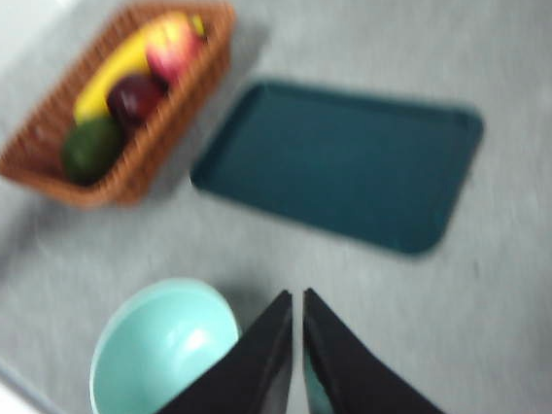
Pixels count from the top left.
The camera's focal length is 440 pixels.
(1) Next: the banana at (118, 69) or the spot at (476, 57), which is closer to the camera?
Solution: the spot at (476, 57)
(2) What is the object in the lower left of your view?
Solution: It is a light mint-green bowl.
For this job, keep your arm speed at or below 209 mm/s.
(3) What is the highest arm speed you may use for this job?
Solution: The highest arm speed I may use is 209 mm/s.
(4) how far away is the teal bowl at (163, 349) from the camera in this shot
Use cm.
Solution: 38.3 cm
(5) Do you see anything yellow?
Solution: Yes, there is.
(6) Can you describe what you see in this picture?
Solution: A brown woven basket of fruit, a dark rectangular tray and a mint-green bowl sit on a grey surface, with dark gripper fingers at the bottom edge.
